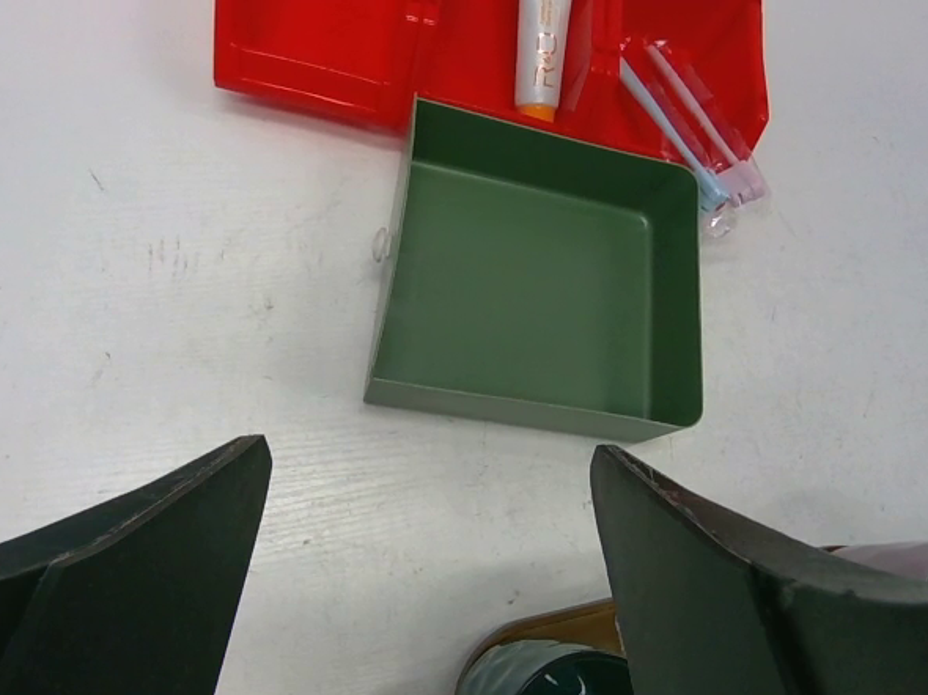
to reach the green box at [540, 307] do the jaws go right?
yes
What about the white tube at [540, 63], within 16 centimetres of the jaw tips?
no
How far in front of the end effector tip, along its axis, is the tray at [394, 51]? A rough figure will do. Write numbers in words.
thirty-three centimetres
Would the gripper still be short of the green box at [540, 307] after advancing 10 centimetres in the direction it points?
yes
Horizontally speaking, is the tray at [394, 51] right of the tool tip?
no
